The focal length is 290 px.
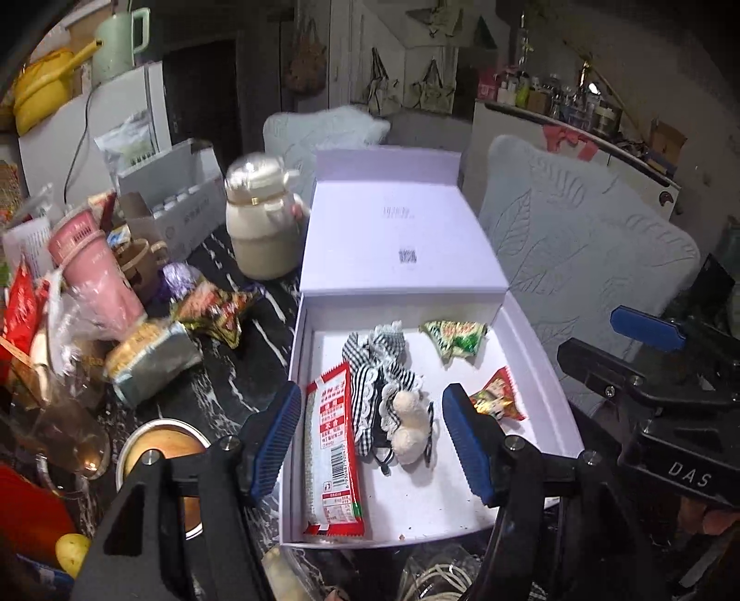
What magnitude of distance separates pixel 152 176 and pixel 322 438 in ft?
1.627

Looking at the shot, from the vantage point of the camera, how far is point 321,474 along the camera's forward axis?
0.180 meters

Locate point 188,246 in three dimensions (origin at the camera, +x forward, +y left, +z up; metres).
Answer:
(0.420, 0.319, 0.117)

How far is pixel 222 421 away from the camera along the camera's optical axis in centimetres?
22.8

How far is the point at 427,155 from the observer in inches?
14.82

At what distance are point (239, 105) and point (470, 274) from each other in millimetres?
3761

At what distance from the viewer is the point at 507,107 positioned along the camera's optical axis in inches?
41.37

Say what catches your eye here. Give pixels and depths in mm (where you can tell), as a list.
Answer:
- open white box (527,367): 244 mm
- pink cup (97,272)
- foil pack (152,360): 217 mm
- cream jar (263,226): 308 mm
- green packet (455,337): 284 mm
- long red-and-white snack pack (333,453): 184 mm

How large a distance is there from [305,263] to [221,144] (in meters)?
3.583

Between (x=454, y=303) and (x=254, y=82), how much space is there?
3501mm

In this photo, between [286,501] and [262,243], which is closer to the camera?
[286,501]

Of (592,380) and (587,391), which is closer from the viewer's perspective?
(592,380)

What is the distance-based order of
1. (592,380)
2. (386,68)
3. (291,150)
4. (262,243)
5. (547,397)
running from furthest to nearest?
1. (386,68)
2. (291,150)
3. (262,243)
4. (547,397)
5. (592,380)

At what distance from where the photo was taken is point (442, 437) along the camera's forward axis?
22.3 centimetres

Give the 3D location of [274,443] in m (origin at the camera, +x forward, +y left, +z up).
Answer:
(0.083, 0.031, -0.043)

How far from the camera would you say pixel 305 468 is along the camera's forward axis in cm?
19.6

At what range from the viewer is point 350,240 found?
31.4 centimetres

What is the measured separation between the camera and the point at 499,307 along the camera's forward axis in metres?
0.298
